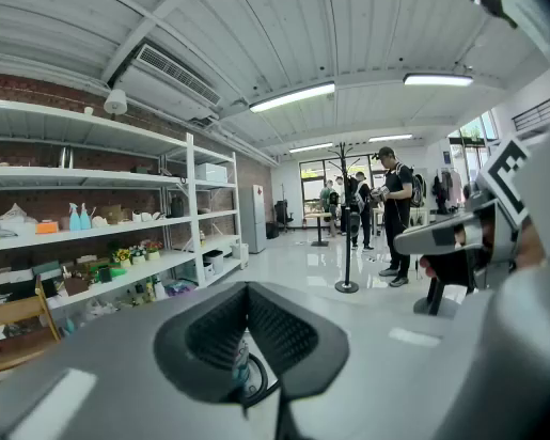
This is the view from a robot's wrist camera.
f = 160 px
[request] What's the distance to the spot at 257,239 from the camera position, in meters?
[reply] Looks like 3.38m.
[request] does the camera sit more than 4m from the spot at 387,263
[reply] no
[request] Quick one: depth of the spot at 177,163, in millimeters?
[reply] 1993mm.
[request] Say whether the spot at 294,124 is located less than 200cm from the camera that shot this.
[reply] no
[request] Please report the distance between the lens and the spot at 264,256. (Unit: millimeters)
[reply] I'd estimate 3231mm.
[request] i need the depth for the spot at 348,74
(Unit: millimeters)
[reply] It's about 1703mm away.
